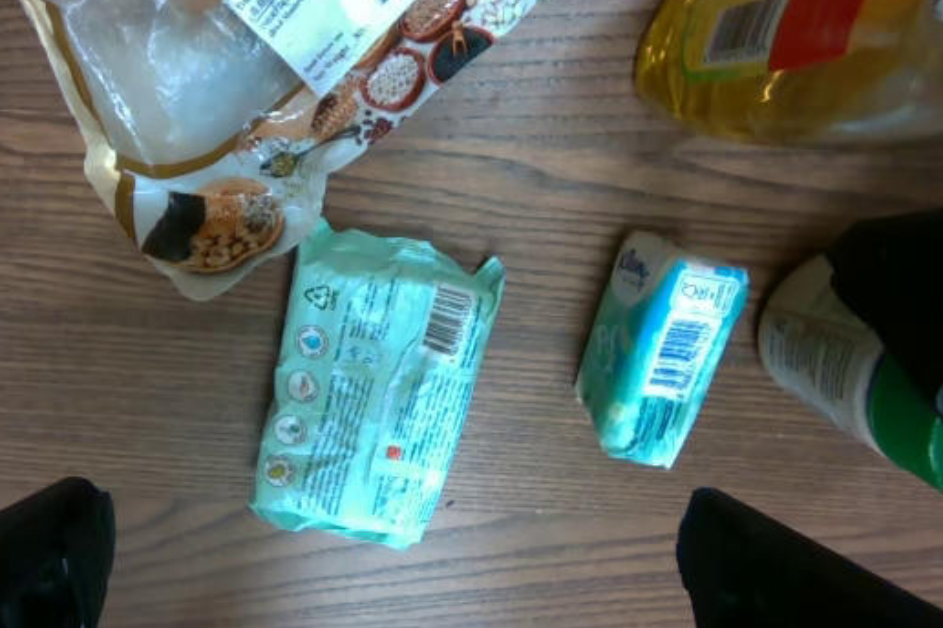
Input: Which direction, left or right, would you tug the yellow bottle near (794, 48) to get it farther from the middle of the image?
Output: right
Input: Would the green packet near (381, 386) need a longer hook than the yellow bottle near (794, 48) to pull it in to the camera?
Output: yes
Input: Starting at the camera, which would the arm touch after the shorter straight move, the yellow bottle near (794, 48) or the green packet near (381, 386)?
Output: the yellow bottle
Input: Would the tissue pack have to move leftward in the picture to reach its centre?
Output: yes
Input: Moving a pointer rightward across the image, is the green packet near (381, 386) reached after the tissue pack?
Output: no
Input: If you cropped inward from the left edge of this photo, which would be cut off first, the green packet near (381, 386) or the yellow bottle near (794, 48)?
Output: the green packet
